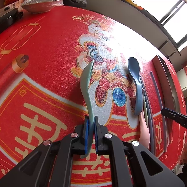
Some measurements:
- camera-nearest of pixel x=27, y=50 and pixel x=49, y=114: pixel x=49, y=114
- deeper of pixel x=47, y=64 and pixel x=55, y=122: pixel x=47, y=64
- the red mat seen at x=40, y=71 depth from viewpoint (metres): 0.129
- pixel x=53, y=88 camera depth (metres): 0.128
- lens-to-pixel x=114, y=129 distance (metres): 0.139
- depth to pixel x=60, y=75 (metres): 0.140
- pixel x=47, y=64 ↔ the red mat seen at x=40, y=71 distance (metres): 0.019
